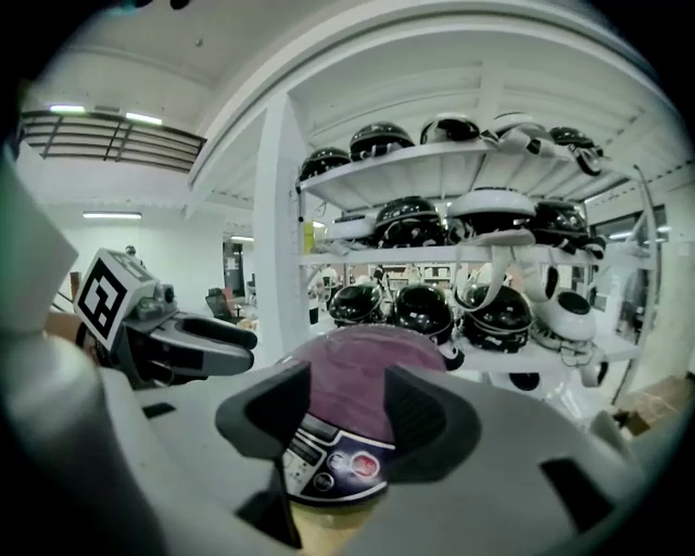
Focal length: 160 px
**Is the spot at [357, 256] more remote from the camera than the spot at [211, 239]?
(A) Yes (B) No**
(B)

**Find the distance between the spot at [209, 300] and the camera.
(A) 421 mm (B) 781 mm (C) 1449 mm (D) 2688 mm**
(D)

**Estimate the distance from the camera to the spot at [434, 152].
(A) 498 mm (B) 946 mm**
(A)

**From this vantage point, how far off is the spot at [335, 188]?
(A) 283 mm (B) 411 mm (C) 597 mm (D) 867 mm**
(D)

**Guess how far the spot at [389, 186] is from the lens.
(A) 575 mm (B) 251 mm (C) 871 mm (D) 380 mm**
(C)

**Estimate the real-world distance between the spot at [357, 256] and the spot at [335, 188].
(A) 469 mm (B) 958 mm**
(A)

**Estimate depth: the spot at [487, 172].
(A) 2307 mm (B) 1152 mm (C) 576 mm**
(C)

